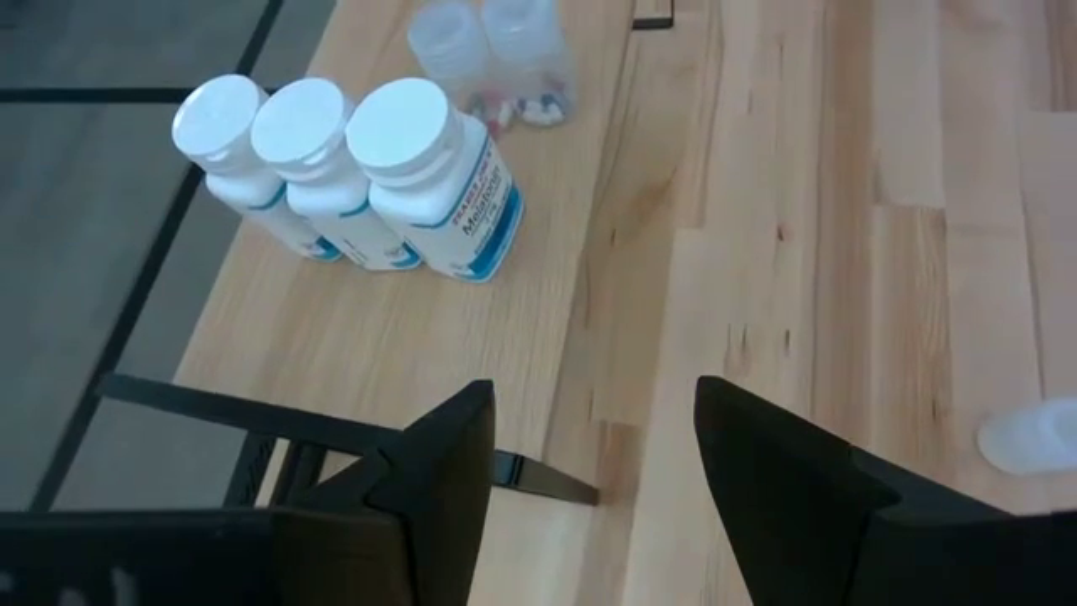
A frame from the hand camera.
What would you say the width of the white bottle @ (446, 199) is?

Just about 5.0 cm.

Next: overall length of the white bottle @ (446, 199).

It measures roughly 8.6 cm.

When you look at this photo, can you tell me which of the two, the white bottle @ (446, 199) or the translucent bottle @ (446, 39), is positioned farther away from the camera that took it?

The translucent bottle, I'd say.

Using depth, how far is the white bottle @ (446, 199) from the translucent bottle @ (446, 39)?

The distance is about 9.1 cm.

